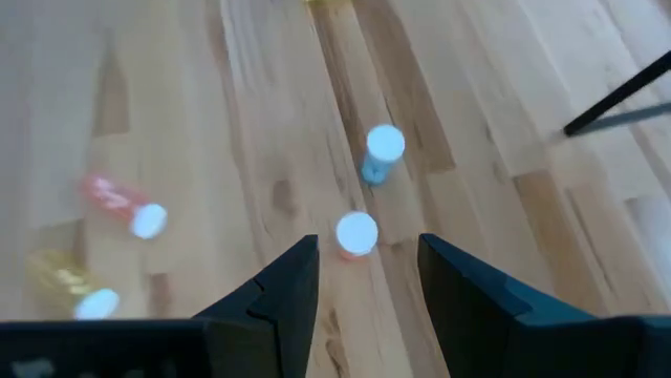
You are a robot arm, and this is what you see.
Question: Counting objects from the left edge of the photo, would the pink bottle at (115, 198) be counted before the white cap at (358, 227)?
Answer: yes

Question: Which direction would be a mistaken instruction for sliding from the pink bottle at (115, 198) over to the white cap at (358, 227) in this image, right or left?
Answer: left

